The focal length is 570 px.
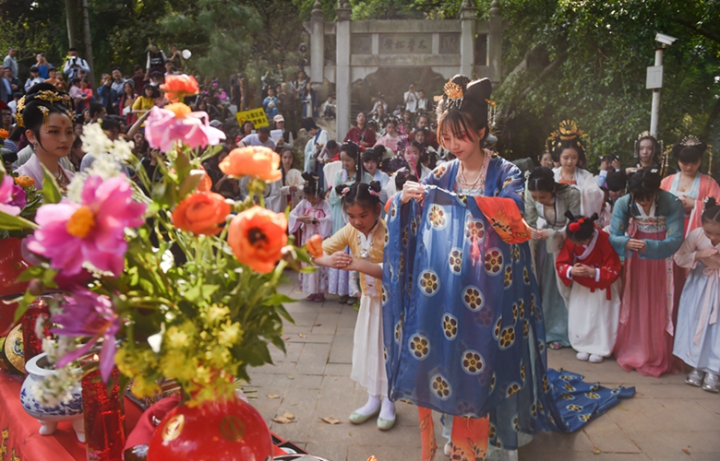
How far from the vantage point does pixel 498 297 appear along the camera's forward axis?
255cm

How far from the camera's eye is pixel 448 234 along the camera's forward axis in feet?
8.63

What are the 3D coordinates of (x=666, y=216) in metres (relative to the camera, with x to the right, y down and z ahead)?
(2.30, -0.11, 4.30)

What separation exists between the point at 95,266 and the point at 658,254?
428 centimetres

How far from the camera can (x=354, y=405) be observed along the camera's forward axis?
374 centimetres

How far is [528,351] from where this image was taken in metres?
2.83

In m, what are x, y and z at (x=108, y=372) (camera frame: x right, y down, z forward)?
(-0.41, 0.24, 0.94)

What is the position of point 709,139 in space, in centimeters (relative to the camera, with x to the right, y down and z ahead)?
(613, -160, 1003)

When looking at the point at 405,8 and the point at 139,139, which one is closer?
the point at 139,139

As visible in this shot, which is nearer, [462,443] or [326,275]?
[462,443]

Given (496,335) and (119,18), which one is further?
(119,18)

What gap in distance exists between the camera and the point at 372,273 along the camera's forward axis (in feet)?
9.82

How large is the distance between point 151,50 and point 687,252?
38.3 feet

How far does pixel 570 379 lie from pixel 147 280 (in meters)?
3.64

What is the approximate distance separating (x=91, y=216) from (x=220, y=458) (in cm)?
55

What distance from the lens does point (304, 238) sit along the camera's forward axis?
671 cm

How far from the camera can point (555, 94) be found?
12.6 metres

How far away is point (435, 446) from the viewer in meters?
2.86

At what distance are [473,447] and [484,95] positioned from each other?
1.65m

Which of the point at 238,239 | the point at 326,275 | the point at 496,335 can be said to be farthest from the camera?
the point at 326,275

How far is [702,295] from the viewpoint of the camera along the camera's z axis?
4152 millimetres

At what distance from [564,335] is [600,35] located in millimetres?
7878

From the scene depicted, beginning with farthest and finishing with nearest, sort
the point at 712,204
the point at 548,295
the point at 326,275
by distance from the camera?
the point at 326,275 → the point at 548,295 → the point at 712,204
